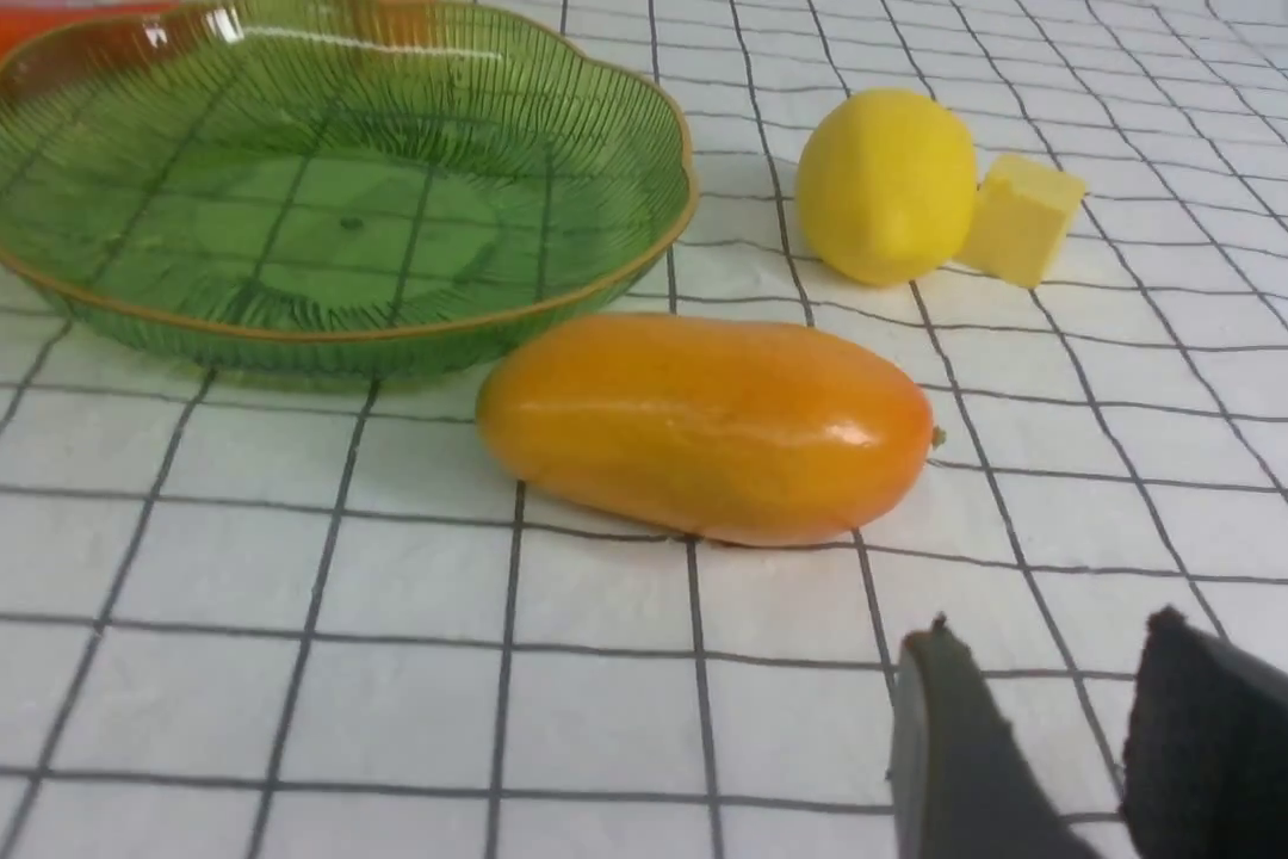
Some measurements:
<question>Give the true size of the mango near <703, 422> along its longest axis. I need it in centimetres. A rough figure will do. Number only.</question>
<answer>12</answer>
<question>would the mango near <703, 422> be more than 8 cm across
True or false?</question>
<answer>False</answer>
